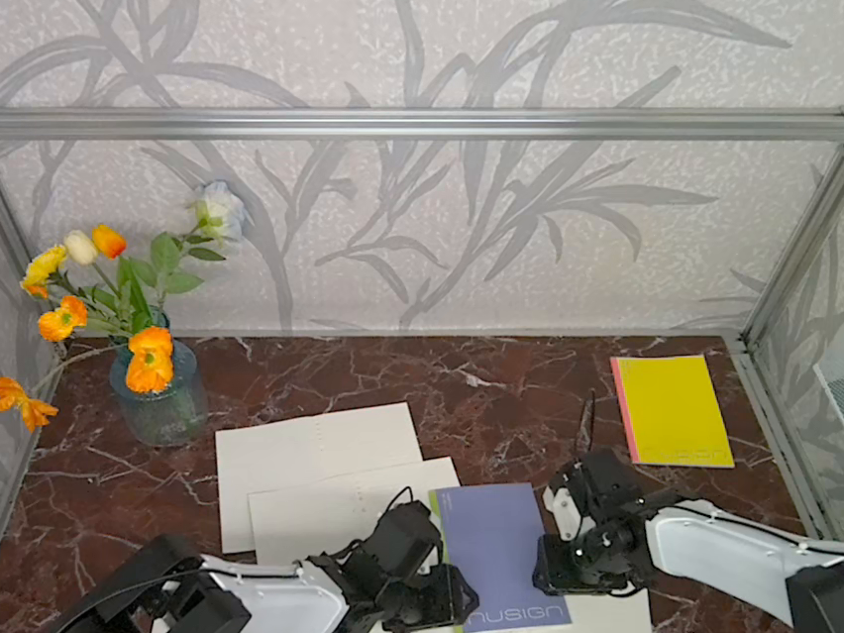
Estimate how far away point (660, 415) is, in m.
1.121
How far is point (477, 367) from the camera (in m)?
1.198
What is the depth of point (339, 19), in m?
0.882
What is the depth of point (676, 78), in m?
0.944
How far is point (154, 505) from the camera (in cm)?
102.9
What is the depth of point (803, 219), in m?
1.089
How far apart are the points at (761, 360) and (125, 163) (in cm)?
107.9
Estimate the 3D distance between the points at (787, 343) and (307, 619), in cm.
96.9
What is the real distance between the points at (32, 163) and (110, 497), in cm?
48.2
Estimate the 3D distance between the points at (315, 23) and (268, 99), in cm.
11.5
